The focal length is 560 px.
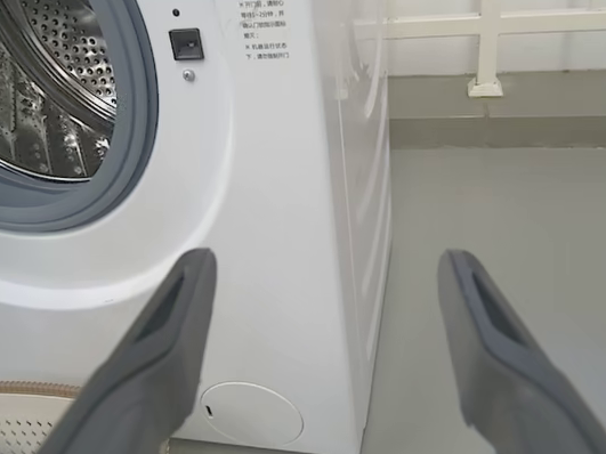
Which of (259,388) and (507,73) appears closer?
(259,388)

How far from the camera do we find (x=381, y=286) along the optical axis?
2.458ft

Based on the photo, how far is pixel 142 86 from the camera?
0.387 metres

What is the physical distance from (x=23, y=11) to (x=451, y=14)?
767mm

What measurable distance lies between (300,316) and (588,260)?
0.534 metres

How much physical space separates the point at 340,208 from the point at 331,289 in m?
0.066

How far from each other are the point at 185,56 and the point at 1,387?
1.346 feet

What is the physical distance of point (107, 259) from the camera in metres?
0.504

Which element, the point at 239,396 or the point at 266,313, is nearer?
the point at 266,313

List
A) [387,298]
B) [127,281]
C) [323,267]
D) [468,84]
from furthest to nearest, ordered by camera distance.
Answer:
[468,84], [387,298], [127,281], [323,267]

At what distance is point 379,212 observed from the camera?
0.693 metres

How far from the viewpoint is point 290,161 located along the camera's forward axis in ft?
1.252

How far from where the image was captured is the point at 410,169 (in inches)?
42.60

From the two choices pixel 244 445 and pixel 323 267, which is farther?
pixel 244 445

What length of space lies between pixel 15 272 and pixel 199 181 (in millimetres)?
234

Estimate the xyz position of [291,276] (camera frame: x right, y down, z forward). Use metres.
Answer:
(-0.010, 0.038, 0.443)

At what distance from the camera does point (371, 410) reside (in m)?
0.648

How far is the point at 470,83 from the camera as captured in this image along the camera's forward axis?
3.731ft

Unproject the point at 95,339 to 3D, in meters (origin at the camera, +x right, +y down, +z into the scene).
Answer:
(-0.197, 0.106, 0.544)

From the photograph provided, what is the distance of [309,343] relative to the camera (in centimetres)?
48.5

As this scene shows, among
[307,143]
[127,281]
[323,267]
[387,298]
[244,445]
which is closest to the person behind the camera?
[307,143]

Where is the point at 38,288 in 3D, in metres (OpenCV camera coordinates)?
(-0.252, 0.058, 0.543)

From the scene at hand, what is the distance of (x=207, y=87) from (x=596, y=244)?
0.689 meters
